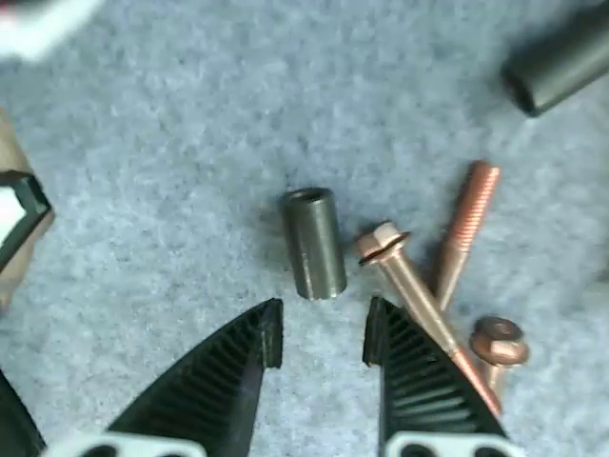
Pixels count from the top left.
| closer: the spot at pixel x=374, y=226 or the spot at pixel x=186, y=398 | the spot at pixel x=186, y=398 |
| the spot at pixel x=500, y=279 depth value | 155mm |
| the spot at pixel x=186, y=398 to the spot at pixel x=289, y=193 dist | 75mm |
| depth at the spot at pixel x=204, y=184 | 143mm |
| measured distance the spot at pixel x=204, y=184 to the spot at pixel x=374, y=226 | 60mm |
